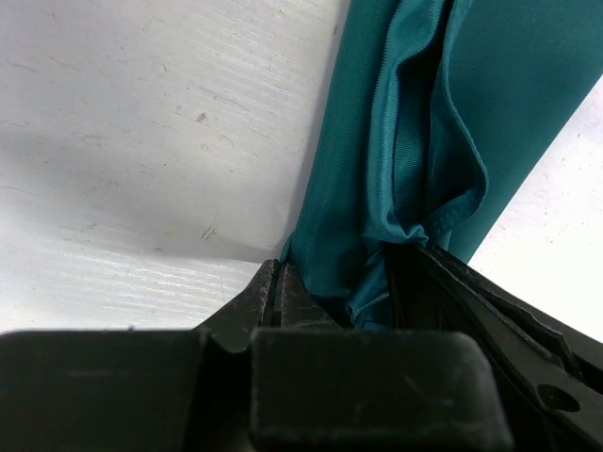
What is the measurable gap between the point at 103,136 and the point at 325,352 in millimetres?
102

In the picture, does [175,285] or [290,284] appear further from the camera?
[175,285]

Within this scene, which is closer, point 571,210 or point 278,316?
point 278,316

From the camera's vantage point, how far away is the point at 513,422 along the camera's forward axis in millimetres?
93

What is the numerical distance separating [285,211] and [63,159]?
74 millimetres

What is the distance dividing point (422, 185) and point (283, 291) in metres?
0.07

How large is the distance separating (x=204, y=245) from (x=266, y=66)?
7.0 cm

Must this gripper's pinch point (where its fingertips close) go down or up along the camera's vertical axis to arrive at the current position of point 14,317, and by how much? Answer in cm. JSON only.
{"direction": "down", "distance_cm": 1.8}

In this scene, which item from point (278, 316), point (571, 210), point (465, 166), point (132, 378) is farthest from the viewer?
point (571, 210)

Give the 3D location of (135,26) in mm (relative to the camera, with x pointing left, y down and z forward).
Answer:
(40, -51, 92)

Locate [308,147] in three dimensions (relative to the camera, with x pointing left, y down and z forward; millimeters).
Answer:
(-5, -28, 126)

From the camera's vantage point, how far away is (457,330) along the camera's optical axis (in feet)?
0.39

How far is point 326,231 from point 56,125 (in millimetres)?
93

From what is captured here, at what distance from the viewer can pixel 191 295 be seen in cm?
15.8

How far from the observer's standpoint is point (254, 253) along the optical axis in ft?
0.50

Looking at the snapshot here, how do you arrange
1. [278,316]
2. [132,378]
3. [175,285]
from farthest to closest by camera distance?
[175,285] > [278,316] > [132,378]

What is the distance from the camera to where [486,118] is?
0.13 m

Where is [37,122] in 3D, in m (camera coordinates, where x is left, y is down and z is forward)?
(0.071, -0.030, 0.101)

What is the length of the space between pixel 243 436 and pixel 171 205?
0.08 m

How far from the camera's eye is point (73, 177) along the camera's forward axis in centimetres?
11.3

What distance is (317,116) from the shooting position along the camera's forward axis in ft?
0.39

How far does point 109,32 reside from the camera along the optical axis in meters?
0.09

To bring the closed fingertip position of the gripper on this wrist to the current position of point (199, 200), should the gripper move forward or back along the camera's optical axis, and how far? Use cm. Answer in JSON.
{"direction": "back", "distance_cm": 2.0}

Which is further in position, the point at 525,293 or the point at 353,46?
the point at 525,293

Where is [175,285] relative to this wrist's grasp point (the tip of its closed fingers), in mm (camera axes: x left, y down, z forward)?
(44, 7, 3)

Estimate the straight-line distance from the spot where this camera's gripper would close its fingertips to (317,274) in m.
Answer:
0.01

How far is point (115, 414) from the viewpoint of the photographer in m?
0.03
